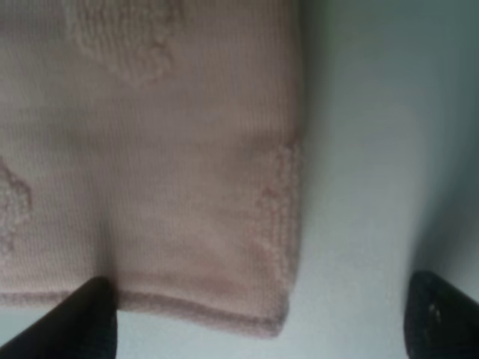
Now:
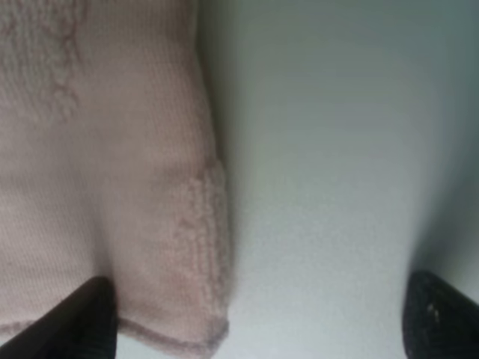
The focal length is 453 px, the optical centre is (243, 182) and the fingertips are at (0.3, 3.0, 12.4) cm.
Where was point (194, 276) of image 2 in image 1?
[273, 248]
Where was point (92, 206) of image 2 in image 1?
[167, 174]
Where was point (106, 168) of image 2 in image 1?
[189, 133]
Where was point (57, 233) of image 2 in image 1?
[125, 200]
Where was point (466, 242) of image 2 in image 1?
out of view
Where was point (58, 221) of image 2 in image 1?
[128, 187]
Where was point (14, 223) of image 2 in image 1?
[83, 184]
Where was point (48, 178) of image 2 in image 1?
[126, 140]
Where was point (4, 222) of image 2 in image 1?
[73, 183]
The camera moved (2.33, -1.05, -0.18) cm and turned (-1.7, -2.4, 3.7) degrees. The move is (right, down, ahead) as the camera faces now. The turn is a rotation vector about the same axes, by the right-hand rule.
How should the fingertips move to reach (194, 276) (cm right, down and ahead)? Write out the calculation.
Same point in image 1: (273, 248)
Lens distortion: small
Corrected for the turn = (273, 248) rotated by (1.7, 2.4, -3.7) degrees = (296, 232)
Disparity in x = 296 - 194 = 102 px
Pixels from centre = 296 - 243 = 53 px
Depth = (focal length · move right - pixels from centre · move ahead) / disparity = (453 · 2.33 - 53 · (-0.18)) / 102 = (1055.49 - (-9.54)) / 102 = 1065.03 / 102 = 10.4 cm
Right of the camera = (x - centre x) · depth / focal length = (194 - 243) · 10.4 / 453 = -1.1 cm
Down from the camera = (y - centre y) · depth / focal length = (276 - 182) · 10.4 / 453 = 2.2 cm
Offset = (right, down, depth) - fingertips = (-1.1, 2.2, 10.4) - (0.3, 3.0, 12.4) = (-1.4, -0.8, -2.0) cm
Between the fingers? maybe
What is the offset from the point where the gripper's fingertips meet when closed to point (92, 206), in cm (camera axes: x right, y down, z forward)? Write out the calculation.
Same point in image 1: (167, 174)
Lens distortion: small
Corrected for the turn = (167, 174) rotated by (1.7, 2.4, -3.7) degrees = (186, 165)
Disparity in x = 186 - 92 = 94 px
Pixels from centre = 186 - 243 = -57 px
Depth = (focal length · move right - pixels from centre · move ahead) / disparity = (453 · 2.33 - (-57) · (-0.18)) / 94 = (1055.49 - 10.26) / 94 = 1045.23 / 94 = 11.1 cm
Right of the camera = (x - centre x) · depth / focal length = (92 - 243) · 11.1 / 453 = -3.7 cm
Down from the camera = (y - centre y) · depth / focal length = (206 - 182) · 11.1 / 453 = 0.6 cm
Offset = (right, down, depth) - fingertips = (-3.7, 0.6, 11.1) - (0.3, 3.0, 12.4) = (-4.0, -2.4, -1.3) cm
Between the fingers? no
